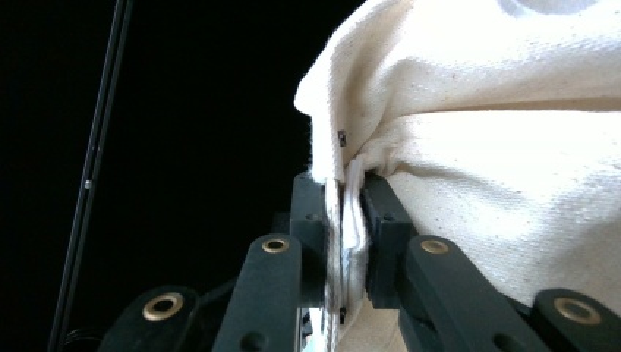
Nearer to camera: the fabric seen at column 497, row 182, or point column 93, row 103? The fabric seen at column 497, row 182, I think.
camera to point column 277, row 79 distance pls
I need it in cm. Maybe 117.4 centimetres.
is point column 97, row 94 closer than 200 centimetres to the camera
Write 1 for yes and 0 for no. 1
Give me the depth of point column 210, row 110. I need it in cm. I'd say 108.2 centimetres.
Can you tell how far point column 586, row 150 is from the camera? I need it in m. It's about 0.101 metres away.
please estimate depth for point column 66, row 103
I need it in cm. It's roughly 86.9 centimetres from the lens.
